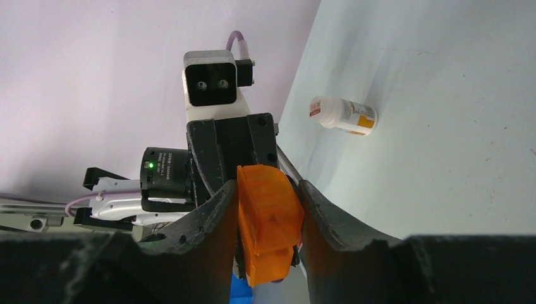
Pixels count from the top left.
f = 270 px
[request] Advance the TCP 100 mm along its approach direction: would it remain short of the white pill bottle at pixel 341,114? Reply YES or NO.
[reply] YES
[request] Sideways, where's the white pill bottle at pixel 341,114 compared to the fingertips?
[reply] Something like 108 mm to the right.
[request] Please find the distance between the orange container at pixel 270,210 and the gripper's fingertips.
[reply] I estimate 31 mm.
